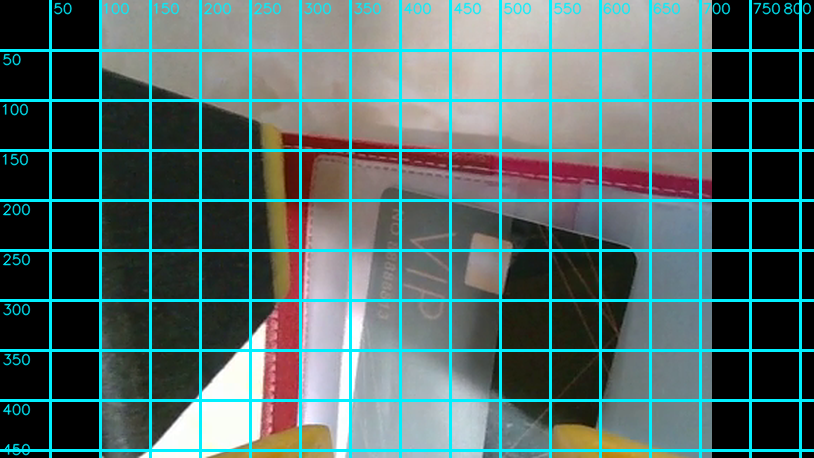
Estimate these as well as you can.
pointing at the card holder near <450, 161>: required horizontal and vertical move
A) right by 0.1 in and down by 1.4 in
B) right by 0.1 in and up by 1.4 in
B
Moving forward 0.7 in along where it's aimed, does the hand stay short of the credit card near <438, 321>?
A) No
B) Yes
B
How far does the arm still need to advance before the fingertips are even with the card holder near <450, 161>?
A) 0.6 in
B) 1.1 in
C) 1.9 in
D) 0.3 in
C
